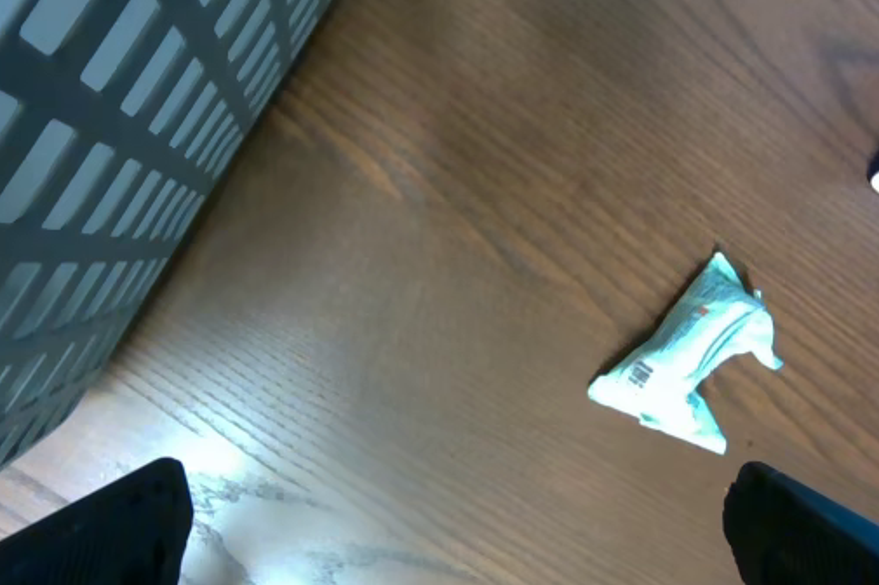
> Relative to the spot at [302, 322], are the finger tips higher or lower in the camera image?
Lower
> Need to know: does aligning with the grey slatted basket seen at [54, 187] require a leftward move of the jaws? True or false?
True
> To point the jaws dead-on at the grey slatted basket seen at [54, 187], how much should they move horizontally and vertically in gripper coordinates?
Left by 4.0 in, up by 1.3 in
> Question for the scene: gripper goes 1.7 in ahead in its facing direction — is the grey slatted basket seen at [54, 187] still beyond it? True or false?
True
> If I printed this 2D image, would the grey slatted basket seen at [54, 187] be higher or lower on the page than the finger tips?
Higher
